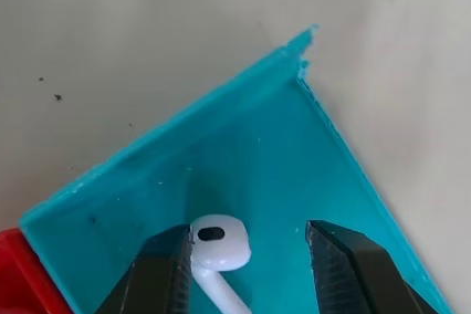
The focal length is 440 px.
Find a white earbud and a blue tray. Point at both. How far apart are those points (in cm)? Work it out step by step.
White earbud: pixel (220, 239), depth ≈ 11.2 cm
Blue tray: pixel (254, 153), depth ≈ 12.5 cm
Gap in the image plane ≈ 2.5 cm
Depth gap = 12.5 - 11.2 = 1.3 cm
Total distance = sqrt(gap in the image plane^2 + depth gap^2) = sqrt(2.5^2 + 1.3^2) = 2.8 cm
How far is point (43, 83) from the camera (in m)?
0.13
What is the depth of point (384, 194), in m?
0.13
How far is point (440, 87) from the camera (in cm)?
13.4
